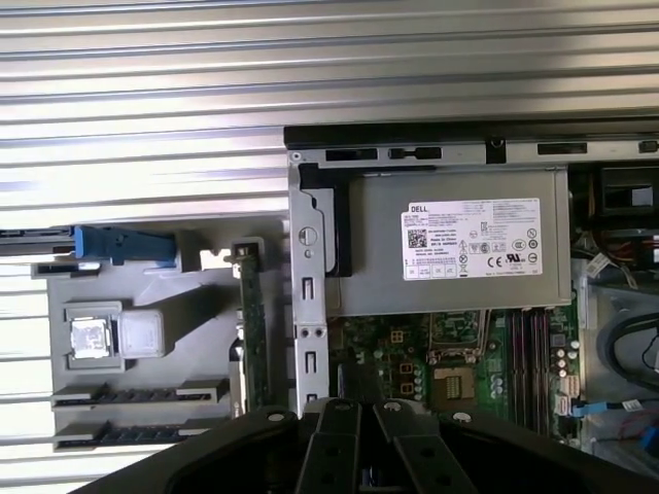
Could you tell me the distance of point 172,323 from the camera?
0.25 m

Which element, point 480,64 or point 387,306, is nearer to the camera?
point 387,306

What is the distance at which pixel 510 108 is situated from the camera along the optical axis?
0.38m

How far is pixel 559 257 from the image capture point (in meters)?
0.22

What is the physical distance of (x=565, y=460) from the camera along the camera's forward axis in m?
0.09

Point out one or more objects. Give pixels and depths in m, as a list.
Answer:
- ram (250, 329): 0.311 m

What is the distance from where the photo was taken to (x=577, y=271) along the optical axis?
37.8 centimetres

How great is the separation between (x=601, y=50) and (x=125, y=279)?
0.49 metres

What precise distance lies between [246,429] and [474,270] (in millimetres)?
163

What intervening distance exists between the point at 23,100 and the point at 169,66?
14.0 cm

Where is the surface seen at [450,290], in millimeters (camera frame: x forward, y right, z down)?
(224, 66, 22)

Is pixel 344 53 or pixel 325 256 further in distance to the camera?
pixel 344 53

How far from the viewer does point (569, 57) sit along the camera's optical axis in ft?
1.22

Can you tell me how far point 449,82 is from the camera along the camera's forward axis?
37.5 cm

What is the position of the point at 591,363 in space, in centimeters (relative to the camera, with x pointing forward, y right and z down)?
(38.1, 24.7, 10.6)

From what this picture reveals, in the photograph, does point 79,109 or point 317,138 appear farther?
point 79,109

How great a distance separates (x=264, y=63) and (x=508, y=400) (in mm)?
383

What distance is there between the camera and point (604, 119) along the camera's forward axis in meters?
0.21
